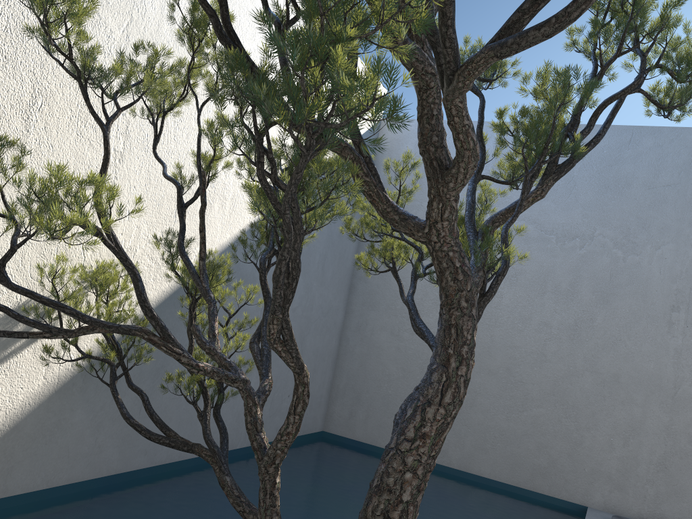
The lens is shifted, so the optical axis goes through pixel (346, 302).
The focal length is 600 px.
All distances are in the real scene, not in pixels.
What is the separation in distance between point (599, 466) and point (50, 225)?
3985mm

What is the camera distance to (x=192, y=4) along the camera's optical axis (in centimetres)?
221

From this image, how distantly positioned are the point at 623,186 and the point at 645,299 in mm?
835

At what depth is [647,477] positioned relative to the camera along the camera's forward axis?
4085 millimetres

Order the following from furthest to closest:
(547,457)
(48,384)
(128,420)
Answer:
1. (547,457)
2. (48,384)
3. (128,420)

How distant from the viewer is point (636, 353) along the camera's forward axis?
165 inches

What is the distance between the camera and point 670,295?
4.13 metres

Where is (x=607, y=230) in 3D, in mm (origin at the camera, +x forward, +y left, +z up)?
(4343, -1903, 524)

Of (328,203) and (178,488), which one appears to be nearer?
(328,203)

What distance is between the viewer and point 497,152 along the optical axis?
2.29 meters

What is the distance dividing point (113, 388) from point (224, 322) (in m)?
1.35

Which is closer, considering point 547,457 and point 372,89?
point 372,89

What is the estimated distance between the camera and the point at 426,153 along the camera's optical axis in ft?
5.70

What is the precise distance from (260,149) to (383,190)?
57 centimetres

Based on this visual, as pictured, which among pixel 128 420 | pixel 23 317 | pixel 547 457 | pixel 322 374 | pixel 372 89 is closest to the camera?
pixel 372 89

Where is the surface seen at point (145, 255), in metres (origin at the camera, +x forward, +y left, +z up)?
(2.98, 1.00, 0.23)

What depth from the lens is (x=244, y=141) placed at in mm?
1497

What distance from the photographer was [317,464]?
4173 millimetres

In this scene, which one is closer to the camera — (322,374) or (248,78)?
(248,78)

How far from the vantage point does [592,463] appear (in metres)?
4.23

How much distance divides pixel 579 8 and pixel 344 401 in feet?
14.2

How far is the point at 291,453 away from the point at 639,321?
8.67 feet

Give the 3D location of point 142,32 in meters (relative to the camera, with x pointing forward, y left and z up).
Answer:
(2.74, 0.93, 1.24)
